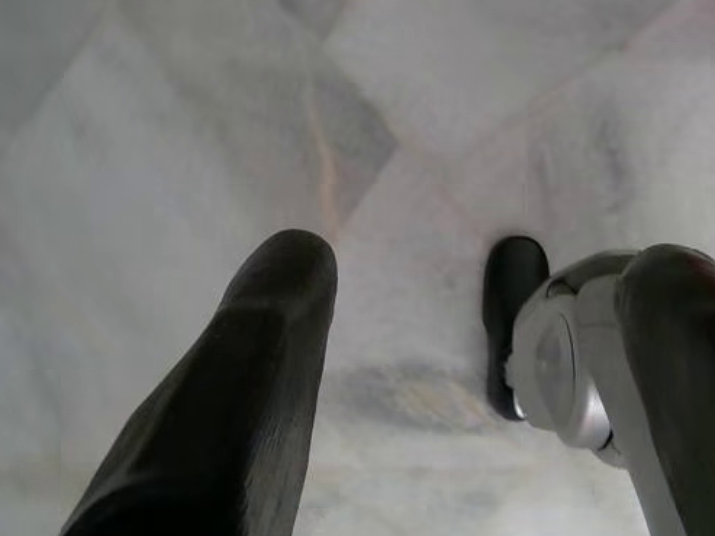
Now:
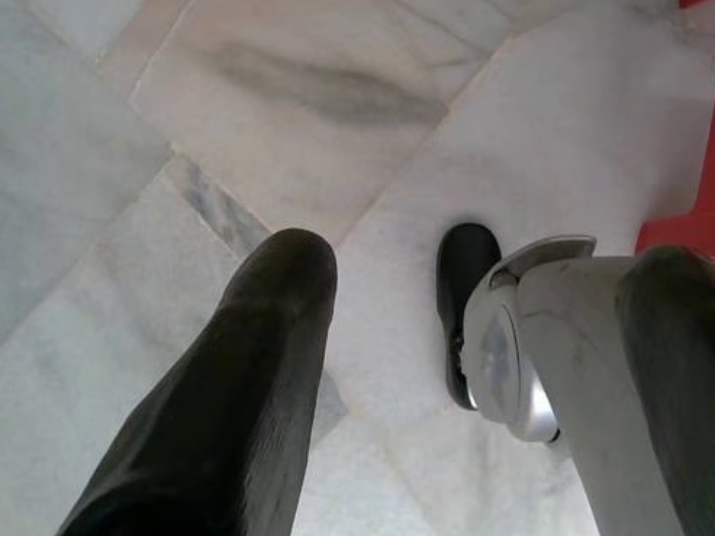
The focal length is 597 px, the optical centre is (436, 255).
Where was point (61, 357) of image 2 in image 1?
[96, 120]
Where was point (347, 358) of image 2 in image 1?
[391, 88]
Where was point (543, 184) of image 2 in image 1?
out of view
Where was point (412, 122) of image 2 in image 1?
out of view
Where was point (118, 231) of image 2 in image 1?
out of view
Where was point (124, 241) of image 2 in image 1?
out of view
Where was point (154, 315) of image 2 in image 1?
[187, 65]
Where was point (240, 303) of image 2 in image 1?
on the gripper
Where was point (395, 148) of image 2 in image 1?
out of view
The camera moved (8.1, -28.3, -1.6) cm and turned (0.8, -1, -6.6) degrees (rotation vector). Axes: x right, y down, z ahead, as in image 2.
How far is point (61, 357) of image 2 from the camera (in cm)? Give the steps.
In image 1: (96, 120)
Lens distortion: small
With the camera's turn undone = (96, 120) rotated by (-0.8, 1, 6.6) degrees = (128, 93)
Shift in y = 93 - 357 = -264 px
Pixels from centre = 93 - 255 = -162 px
Depth = (focal length · move down - pixels from centre · move ahead) / shift = (597 · (-28.3) - (-162) · (-1.6)) / (-264) = (-16895.1 - 259.2) / (-264) = -17154.3 / (-264) = 65.0 cm
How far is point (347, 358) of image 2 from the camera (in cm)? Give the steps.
In image 1: (391, 88)
Lens distortion: small
With the camera's turn undone = (391, 88) rotated by (-0.8, 1, 6.6) degrees = (421, 94)
Shift in y = 94 - 358 = -264 px
Pixels from centre = 94 - 255 = -161 px
Depth = (focal length · move down - pixels from centre · move ahead) / shift = (597 · (-28.3) - (-161) · (-1.6)) / (-264) = (-16895.1 - 257.6) / (-264) = -17152.7 / (-264) = 65.0 cm
